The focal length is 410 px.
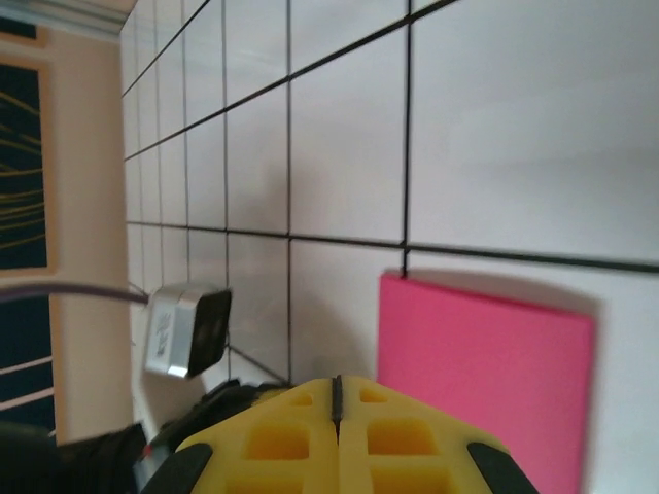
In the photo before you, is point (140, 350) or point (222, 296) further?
point (222, 296)

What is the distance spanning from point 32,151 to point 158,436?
0.63 meters

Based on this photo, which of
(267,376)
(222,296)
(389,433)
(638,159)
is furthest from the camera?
(267,376)

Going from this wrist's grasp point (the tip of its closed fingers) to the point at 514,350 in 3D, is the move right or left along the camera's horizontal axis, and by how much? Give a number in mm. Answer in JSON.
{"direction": "right", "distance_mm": 64}

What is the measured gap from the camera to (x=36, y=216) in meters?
0.63

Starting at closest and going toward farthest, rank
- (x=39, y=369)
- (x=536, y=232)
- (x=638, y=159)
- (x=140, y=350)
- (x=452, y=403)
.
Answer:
1. (x=638, y=159)
2. (x=536, y=232)
3. (x=452, y=403)
4. (x=140, y=350)
5. (x=39, y=369)

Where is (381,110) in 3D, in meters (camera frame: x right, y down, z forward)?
(0.025, -0.067, 0.192)

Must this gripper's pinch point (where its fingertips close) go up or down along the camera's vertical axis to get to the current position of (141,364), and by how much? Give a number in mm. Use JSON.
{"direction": "down", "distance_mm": 21}

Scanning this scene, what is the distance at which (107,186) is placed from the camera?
0.68 meters

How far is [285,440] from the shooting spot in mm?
71

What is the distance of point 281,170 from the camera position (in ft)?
0.88

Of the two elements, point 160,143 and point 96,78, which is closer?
point 160,143

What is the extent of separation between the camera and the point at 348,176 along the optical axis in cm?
21.4

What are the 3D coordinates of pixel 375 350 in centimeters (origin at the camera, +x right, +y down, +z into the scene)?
(2.3, 5.0, 20.4)

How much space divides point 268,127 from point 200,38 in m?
0.16

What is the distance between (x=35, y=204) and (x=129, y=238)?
148mm

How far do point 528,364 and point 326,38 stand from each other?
190 millimetres

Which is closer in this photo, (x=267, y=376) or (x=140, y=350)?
(x=140, y=350)

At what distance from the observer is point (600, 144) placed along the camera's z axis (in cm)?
12.1

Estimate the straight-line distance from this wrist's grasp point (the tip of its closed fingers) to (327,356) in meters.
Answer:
0.15

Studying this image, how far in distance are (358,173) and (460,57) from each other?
7.2 centimetres

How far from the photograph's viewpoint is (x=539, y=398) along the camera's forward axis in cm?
13.9

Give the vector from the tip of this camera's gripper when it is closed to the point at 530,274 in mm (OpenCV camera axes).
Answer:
(68, -27, 47)

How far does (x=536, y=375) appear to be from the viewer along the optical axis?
0.456 feet

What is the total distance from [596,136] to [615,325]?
0.06 m

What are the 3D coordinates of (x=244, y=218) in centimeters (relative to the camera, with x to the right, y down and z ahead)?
(-6.5, -2.5, 31.5)

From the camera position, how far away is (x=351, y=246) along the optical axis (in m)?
0.21
